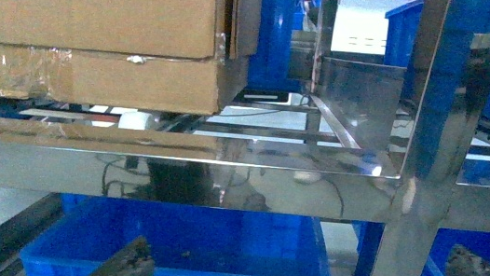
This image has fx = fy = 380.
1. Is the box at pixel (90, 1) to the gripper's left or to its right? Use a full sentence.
Relative to the gripper, the box at pixel (90, 1) is on the left.
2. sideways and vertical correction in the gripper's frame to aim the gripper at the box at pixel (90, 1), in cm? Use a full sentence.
To line the gripper up with the box at pixel (90, 1) in its own frame, it should move 14.6 cm left and 3.5 cm up.
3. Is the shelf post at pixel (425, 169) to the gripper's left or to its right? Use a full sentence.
Relative to the gripper, the shelf post at pixel (425, 169) is on the right.
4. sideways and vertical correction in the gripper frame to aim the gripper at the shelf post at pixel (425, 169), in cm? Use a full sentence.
Aligning the claw with the shelf post at pixel (425, 169) in gripper coordinates takes 9.2 cm right and 5.1 cm down.
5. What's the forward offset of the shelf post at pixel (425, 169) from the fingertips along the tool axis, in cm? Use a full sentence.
The along-axis distance from the fingertips to the shelf post at pixel (425, 169) works out to 13.0 cm.
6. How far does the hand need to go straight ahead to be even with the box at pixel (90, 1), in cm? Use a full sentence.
Depth-wise, along the approach, the box at pixel (90, 1) lies in front of the fingers by 23.4 cm.
